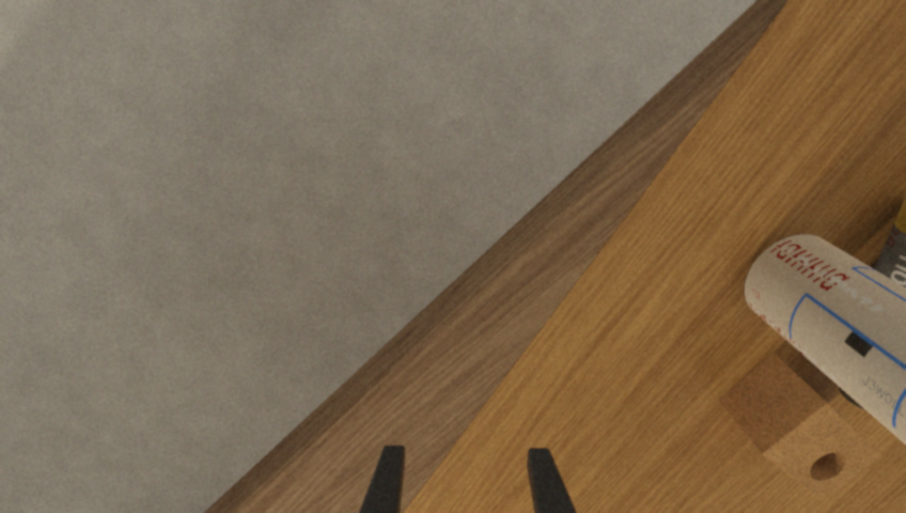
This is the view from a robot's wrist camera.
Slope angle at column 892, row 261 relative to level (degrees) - 84 deg
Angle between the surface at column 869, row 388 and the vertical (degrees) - 0 deg
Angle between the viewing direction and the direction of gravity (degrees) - 27 deg
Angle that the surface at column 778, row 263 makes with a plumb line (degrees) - 0 deg
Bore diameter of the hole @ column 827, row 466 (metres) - 0.022 meters
